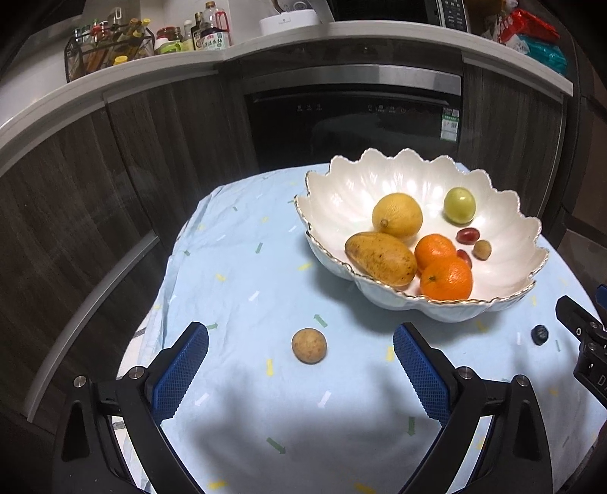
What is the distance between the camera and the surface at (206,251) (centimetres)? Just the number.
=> 27.5
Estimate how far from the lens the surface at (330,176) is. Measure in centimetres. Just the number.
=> 28.3
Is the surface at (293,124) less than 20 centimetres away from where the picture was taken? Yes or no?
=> No.
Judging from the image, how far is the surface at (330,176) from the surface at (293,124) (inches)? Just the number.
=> 15.7
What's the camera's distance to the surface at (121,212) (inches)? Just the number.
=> 14.6
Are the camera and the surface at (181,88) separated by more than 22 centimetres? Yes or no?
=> Yes.
